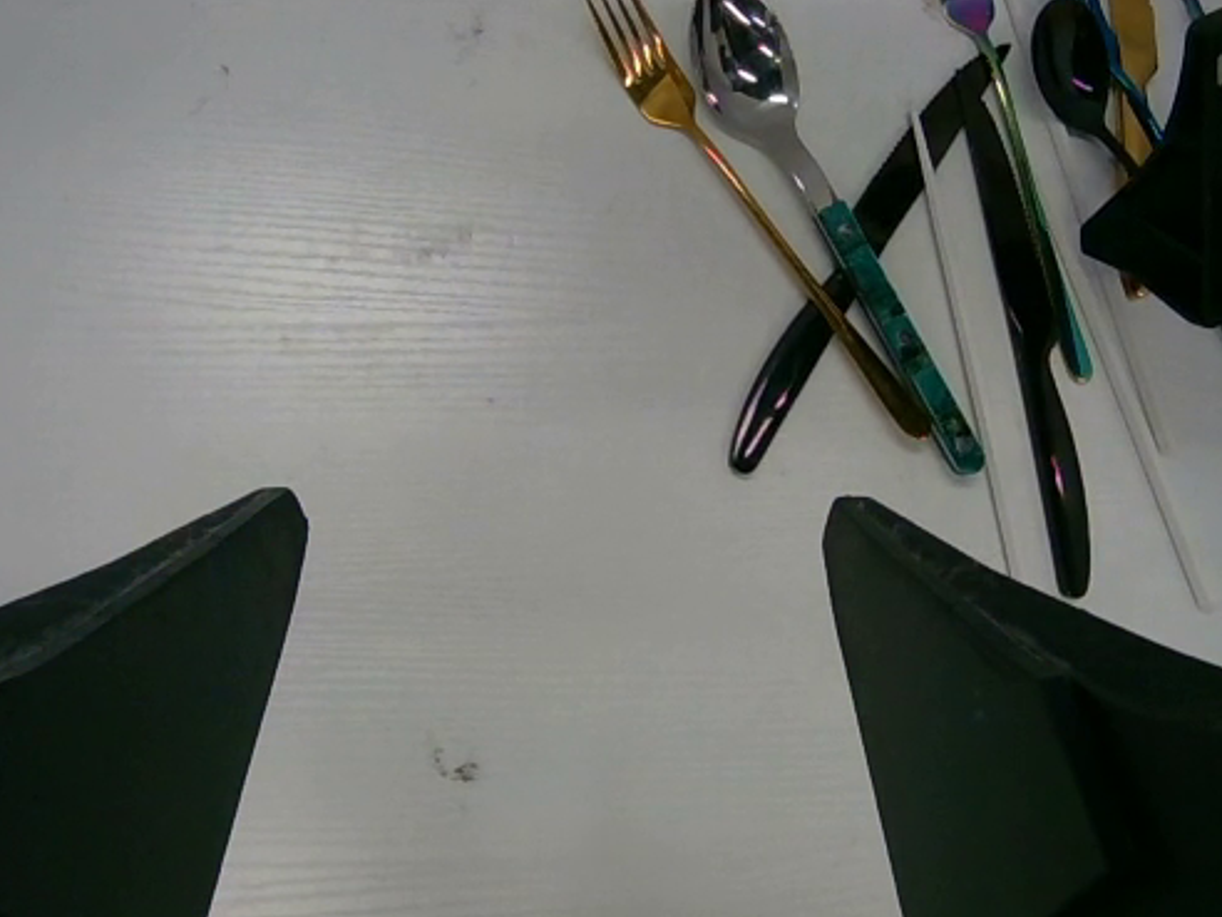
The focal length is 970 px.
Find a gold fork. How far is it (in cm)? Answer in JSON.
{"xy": [661, 90], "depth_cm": 37.4}
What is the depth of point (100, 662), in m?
0.09
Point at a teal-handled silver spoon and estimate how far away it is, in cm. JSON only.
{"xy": [743, 58], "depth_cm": 36.3}
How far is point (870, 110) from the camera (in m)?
0.39
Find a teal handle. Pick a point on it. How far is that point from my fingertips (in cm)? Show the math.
Where the fingertips would meet: at (562, 514), depth ≈ 14.9 cm
Teal handle: at (892, 324), depth ≈ 36.2 cm
Ahead = object depth - fingertip depth = 36.2 - 14.9 = 21.3 cm
Right of the fingertips ≈ 11.5 cm
Down from the fingertips ≈ -4.7 cm
Distance = √(ahead² + right² + down²) = √(21.3² + 11.5² + (-4.7)²) = 24.7 cm
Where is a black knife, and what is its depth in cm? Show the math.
Position in the image: (1024, 294)
Edge pixels: (985, 107), (1086, 589)
Apparent size = √((1086 - 985)² + (589 - 107)²) = 492 px
Physical size ≈ 19.6 cm
Distance from the camera = focal length · physical size / apparent size = 970 · 19.6 / 492 = 38.6 cm
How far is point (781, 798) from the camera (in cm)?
34.5
